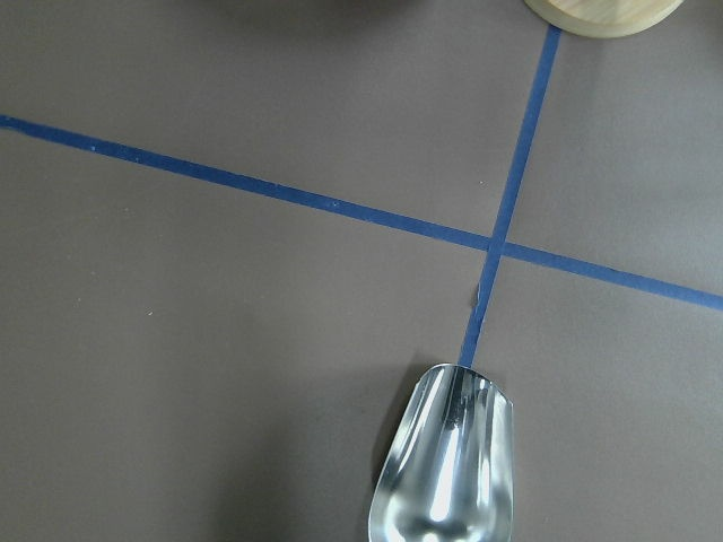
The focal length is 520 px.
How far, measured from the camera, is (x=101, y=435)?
0.37m

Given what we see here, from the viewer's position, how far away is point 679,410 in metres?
0.38

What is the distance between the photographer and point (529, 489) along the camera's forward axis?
381mm

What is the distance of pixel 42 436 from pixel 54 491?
41 mm

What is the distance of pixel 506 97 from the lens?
364mm

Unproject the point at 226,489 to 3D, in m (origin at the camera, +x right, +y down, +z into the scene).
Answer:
(-0.097, 0.157, 0.372)

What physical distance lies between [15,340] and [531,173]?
0.38 m

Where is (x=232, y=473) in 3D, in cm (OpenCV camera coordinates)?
(-9.3, 14.6, 37.1)

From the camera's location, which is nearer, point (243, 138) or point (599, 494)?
point (243, 138)

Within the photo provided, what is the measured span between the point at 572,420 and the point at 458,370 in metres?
0.09

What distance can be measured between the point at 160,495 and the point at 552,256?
0.33m

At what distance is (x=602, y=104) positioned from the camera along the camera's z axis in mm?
367

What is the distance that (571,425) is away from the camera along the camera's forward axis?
37.8 cm

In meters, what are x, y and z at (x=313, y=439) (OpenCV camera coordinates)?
(-0.035, 0.122, 0.372)

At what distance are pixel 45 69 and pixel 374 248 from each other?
0.25 meters

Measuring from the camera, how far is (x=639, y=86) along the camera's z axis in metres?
0.37

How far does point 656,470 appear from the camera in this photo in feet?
1.25

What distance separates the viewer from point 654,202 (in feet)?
1.22

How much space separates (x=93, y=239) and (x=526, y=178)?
30.4cm
